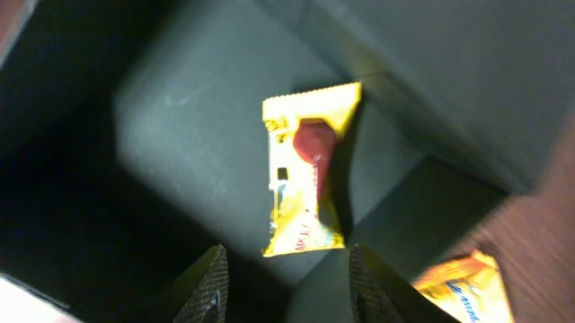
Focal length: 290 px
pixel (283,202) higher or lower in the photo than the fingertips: Higher.
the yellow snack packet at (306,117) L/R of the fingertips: Right.
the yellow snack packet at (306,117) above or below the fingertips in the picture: Above.
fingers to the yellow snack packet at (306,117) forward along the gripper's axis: 95 mm.
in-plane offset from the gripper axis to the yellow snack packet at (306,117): 12 mm right and 23 mm up.
